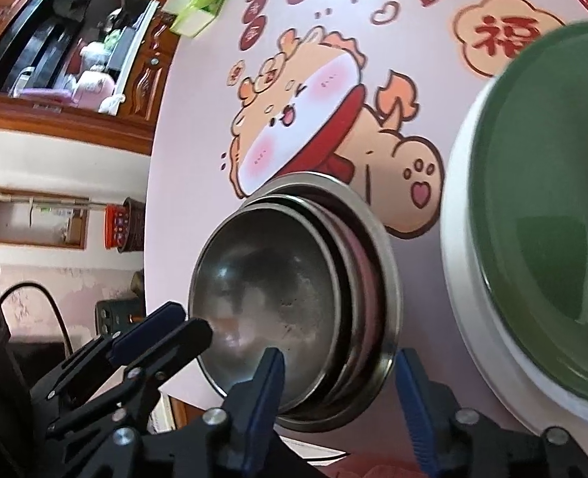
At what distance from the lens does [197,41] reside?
1.723 ft

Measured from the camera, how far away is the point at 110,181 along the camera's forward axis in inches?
57.76

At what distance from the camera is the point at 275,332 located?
0.165 meters

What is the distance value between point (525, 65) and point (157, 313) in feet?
0.796

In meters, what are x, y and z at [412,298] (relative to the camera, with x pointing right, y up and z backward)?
(0.069, -0.035, -0.174)

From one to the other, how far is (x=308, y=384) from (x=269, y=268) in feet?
0.215

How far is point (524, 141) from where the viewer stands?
0.339 ft

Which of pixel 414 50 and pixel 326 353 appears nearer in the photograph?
pixel 326 353

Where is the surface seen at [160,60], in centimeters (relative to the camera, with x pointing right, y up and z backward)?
(-76.1, 98.9, -142.7)

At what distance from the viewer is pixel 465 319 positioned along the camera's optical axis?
13.3 centimetres

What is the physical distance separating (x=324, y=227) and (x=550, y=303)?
0.347ft

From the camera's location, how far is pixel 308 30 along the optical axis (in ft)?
0.923

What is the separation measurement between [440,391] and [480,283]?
6.9 cm

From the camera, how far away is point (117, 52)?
127.7 centimetres

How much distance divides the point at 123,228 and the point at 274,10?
4.021 feet

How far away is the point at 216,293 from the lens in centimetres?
18.9

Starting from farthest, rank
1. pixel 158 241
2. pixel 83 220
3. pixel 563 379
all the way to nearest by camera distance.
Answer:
pixel 83 220, pixel 158 241, pixel 563 379

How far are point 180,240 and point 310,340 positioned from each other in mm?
306

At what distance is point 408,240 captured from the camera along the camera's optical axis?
18.1cm

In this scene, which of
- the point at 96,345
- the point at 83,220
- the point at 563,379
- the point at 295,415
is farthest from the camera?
the point at 83,220

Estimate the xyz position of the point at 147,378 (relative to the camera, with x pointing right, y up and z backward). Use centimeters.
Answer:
(-7.1, -6.2, -12.6)

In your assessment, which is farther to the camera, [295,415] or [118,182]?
[118,182]

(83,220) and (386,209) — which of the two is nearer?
(386,209)
